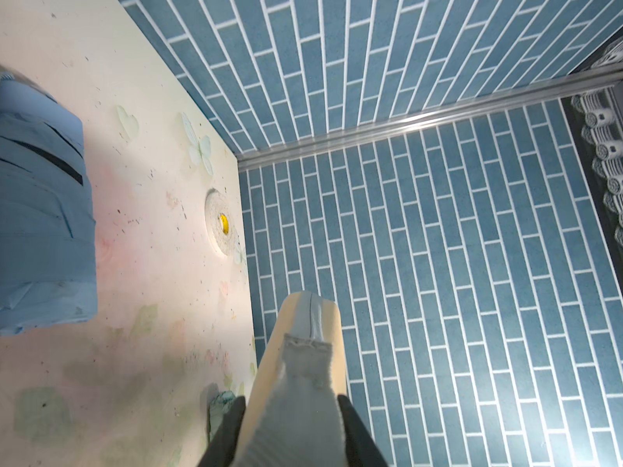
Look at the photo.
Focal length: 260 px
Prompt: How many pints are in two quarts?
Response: Four pints

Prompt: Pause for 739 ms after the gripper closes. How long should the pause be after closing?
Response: 739 ms

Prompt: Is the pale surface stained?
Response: Yes, it has coloured smudges and marks on it.

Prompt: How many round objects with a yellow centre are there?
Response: Just one.

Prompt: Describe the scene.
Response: A gripper with a grey-wrapped part reaches over a pale, stained surface where a folded blue fabric-like item lies on the left. A round whitish object with a yellow centre sits further along the surface. Behind it are blue brick-patterned tiles with white lines and a metallic strip.

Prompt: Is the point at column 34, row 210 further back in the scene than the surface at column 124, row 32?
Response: no

